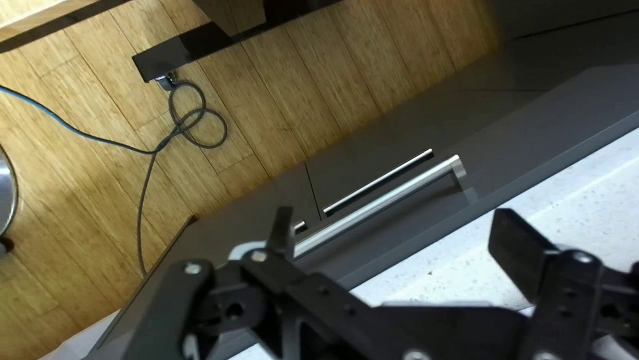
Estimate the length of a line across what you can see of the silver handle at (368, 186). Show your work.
True span ≈ 17.2 cm
Opposite edges: (324, 213), (432, 150)
Apparent span = sqrt((432 - 324)^2 + (213 - 150)^2) = 125 px
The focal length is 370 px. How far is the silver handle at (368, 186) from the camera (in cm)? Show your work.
Distance = focal length * true span / apparent span = 370 * 17.2 / 125 = 50.9 cm
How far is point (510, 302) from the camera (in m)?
0.300
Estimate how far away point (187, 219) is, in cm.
118.0
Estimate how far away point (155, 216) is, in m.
1.182
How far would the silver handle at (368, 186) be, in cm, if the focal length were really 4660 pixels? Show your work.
Distance = focal length * true span / apparent span = 4660 * 17.2 / 125 = 641.2 cm
